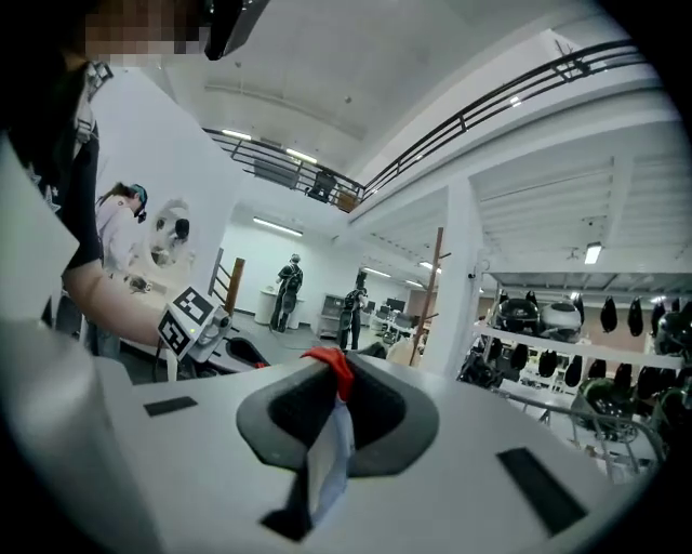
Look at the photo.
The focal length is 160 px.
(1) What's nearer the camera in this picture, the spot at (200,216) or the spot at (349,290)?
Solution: The nearer one is the spot at (200,216).
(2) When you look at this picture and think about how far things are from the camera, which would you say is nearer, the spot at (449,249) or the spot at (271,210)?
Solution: That would be the spot at (449,249).
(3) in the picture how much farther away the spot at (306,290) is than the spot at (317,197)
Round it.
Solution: Estimated 0.8 m.
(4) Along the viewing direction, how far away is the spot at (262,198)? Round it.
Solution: Depth: 3.1 m.
